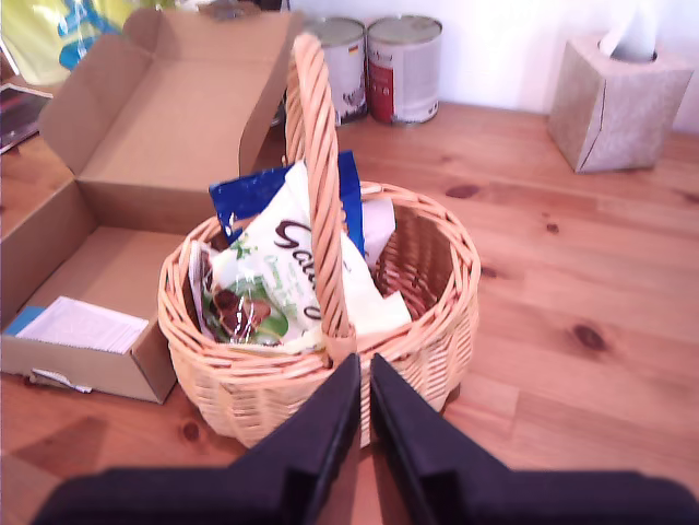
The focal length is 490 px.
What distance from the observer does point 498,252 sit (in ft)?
1.65

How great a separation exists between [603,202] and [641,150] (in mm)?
89

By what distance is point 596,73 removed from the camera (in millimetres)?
521

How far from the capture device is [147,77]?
605 mm

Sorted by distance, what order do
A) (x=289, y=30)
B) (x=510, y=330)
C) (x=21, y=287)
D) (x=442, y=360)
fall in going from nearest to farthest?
(x=442, y=360) → (x=510, y=330) → (x=21, y=287) → (x=289, y=30)

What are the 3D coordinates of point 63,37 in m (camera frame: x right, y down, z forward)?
(-0.452, -0.350, 0.762)

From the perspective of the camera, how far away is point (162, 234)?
549mm

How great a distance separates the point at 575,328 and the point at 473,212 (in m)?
0.18

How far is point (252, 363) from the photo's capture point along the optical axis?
0.27 m

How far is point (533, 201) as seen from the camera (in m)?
0.56

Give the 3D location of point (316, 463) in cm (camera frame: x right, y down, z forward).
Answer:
(-0.6, 3.1, 7.9)

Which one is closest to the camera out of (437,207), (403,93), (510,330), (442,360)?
(442,360)

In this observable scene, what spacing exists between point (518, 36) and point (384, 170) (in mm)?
255

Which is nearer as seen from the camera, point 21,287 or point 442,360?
point 442,360

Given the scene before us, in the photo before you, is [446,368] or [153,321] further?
[153,321]

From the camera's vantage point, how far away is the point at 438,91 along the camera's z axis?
70.8cm

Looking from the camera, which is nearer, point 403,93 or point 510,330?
point 510,330

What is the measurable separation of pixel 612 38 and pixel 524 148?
0.15 meters

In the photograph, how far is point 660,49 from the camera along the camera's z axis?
0.55 meters

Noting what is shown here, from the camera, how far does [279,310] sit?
32.0 cm

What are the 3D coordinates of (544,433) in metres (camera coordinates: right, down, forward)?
(0.137, 0.123, 0.362)

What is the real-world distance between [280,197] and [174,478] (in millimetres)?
280

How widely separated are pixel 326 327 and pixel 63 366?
263mm
